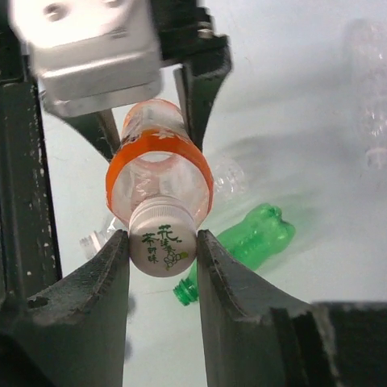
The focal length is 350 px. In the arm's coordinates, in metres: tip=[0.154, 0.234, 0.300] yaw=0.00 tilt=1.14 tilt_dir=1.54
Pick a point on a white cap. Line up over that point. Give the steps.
White cap: at (162, 236)
Spot straight below the gripper: (163, 235)
Error right in the picture ~ -0.001 m
Error up in the picture ~ -0.001 m
Picture right, in the arm's axes = (cos(yaw), sin(yaw)) = (cos(0.00), sin(0.00)) = (1.000, 0.000)
Picture up, in the arm's axes = (-sin(yaw), cos(yaw)) = (0.000, 1.000)
Move = error right * picture right + error up * picture up = -0.001 * (1.000, 0.000) + (-0.001) * (0.000, 1.000) = (-0.001, -0.001) m
Target = tip + move = (0.154, 0.234) + (-0.001, -0.001) = (0.153, 0.233) m
Distance to move = sqrt((-0.001)**2 + (-0.001)**2) = 0.001 m
Lined up already (within 0.02 m)? 0.001 < 0.02, so yes
